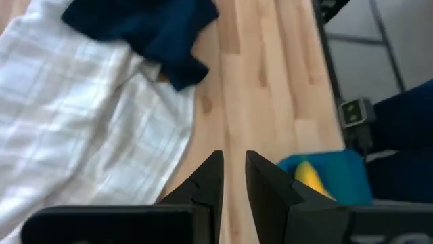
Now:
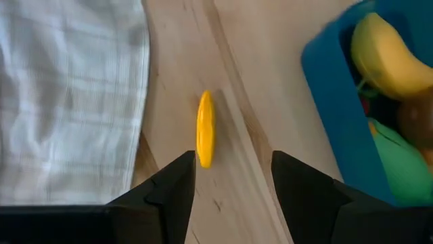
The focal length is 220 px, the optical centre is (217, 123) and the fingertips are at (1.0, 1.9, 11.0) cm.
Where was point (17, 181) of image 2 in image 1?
[75, 190]
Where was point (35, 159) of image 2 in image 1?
[95, 180]
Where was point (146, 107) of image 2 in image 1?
[173, 172]
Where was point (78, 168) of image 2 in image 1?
[118, 195]
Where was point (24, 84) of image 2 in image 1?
[114, 135]
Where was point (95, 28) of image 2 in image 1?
[166, 121]
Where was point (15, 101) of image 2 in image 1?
[103, 141]
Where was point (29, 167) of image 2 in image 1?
[88, 183]
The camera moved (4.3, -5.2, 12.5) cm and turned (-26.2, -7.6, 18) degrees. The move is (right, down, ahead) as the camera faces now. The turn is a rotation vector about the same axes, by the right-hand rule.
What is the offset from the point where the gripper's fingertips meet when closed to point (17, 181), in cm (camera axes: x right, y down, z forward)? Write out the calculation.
In image 1: (75, 190)
Lens distortion: small
With the camera's turn undone = (75, 190) rotated by (26.2, 7.6, -18) degrees = (130, 119)
Shift in x = 130 - 17 = 113 px
Pixels from centre = 130 - 217 = -87 px
Depth = (focal length * move right - pixels from centre * move ahead) / shift = (220 * 4.3 - (-87) * 12.5) / 113 = (946 - (-1087.5)) / 113 = 2033.5 / 113 = 18.0 cm
Right of the camera ~ -16.6 cm
Down from the camera ~ 4.8 cm
From the fingertips = (right, down, depth) - fingertips = (-16.6, 4.8, 18.0) - (1.0, 1.9, 11.0) = (-17.6, 2.9, 7.0) cm
Between the fingers? no
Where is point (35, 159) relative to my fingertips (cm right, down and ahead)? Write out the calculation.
In image 1: (95, 180)
Lens distortion: small
With the camera's turn undone = (95, 180) rotated by (26.2, 7.6, -18) degrees = (141, 106)
Shift in x = 141 - 35 = 106 px
Pixels from centre = 141 - 217 = -76 px
Depth = (focal length * move right - pixels from centre * move ahead) / shift = (220 * 4.3 - (-76) * 12.5) / 106 = (946 - (-950)) / 106 = 1896 / 106 = 17.9 cm
Right of the camera ~ -15.1 cm
Down from the camera ~ 2.9 cm
From the fingertips = (right, down, depth) - fingertips = (-15.1, 2.9, 17.9) - (1.0, 1.9, 11.0) = (-16.1, 1.0, 6.9) cm
Between the fingers? no
